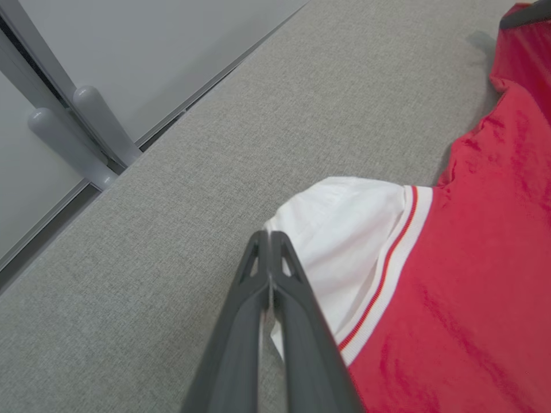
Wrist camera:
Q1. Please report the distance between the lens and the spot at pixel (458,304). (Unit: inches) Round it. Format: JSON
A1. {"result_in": 7}

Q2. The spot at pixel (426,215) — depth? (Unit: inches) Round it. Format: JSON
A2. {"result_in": 8}

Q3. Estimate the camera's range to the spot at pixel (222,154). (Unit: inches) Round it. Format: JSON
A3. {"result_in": 9}

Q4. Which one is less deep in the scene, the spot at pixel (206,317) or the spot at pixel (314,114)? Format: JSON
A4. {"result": "spot at pixel (206,317)"}

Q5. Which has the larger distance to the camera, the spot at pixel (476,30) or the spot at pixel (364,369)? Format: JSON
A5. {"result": "spot at pixel (476,30)"}

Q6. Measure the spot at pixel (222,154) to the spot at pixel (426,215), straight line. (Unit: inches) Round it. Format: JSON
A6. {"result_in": 6}

